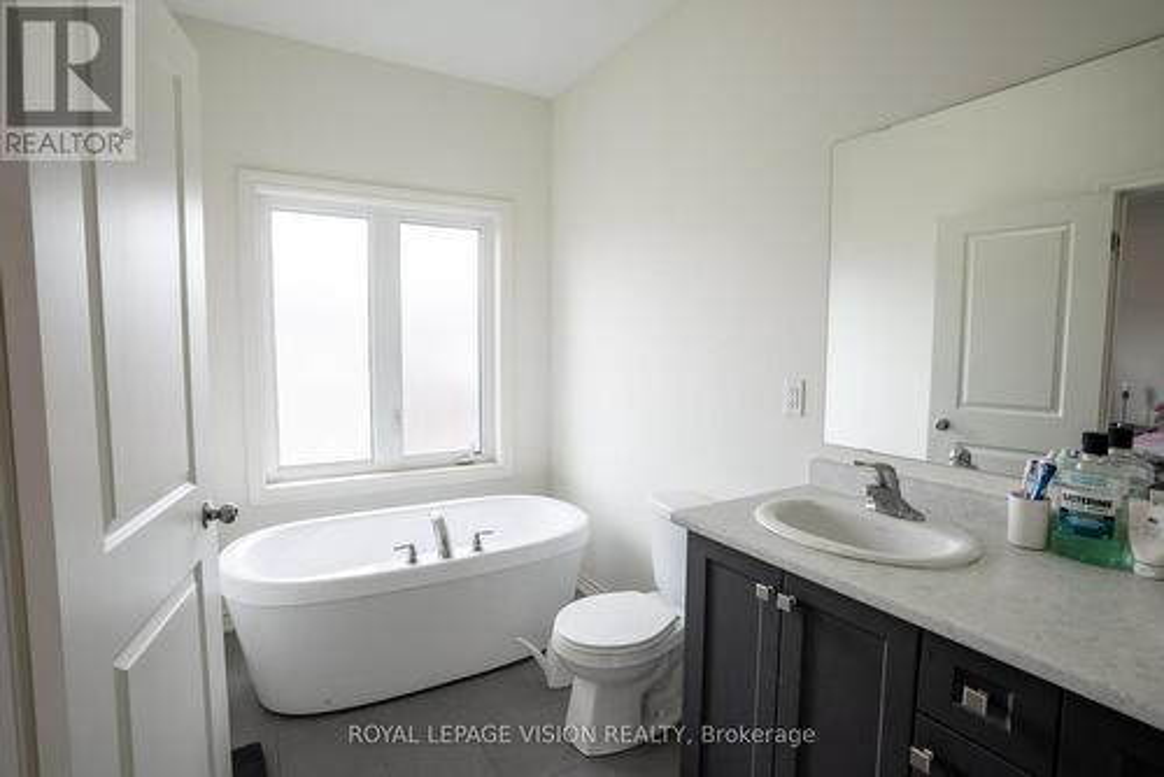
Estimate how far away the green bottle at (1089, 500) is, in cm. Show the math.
Edges: (1085, 431), (1091, 564)
Real size ≈ 27.7 cm
Size in pixels = √((1091 - 1085)² + (564 - 431)²) = 133 px
Focal length ≈ 560 px
Depth = focal length × real size / size in pixels = 560 × 27.7 / 133 = 116.6 cm
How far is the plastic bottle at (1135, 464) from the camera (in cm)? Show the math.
Edges: (1109, 426), (1150, 490)
Real size ≈ 16.1 cm
Size in pixels = √((1150 - 1109)² + (490 - 426)²) = 76 px
Depth = focal length × real size / size in pixels = 560 × 16.1 / 76 = 118.6 cm
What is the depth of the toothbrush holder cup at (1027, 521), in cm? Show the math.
Edges: (1024, 494), (1025, 549)
Real size ≈ 12.4 cm
Size in pixels = √((1025 - 1024)² + (549 - 494)²) = 55 px
Depth = focal length × real size / size in pixels = 560 × 12.4 / 55 = 126.3 cm
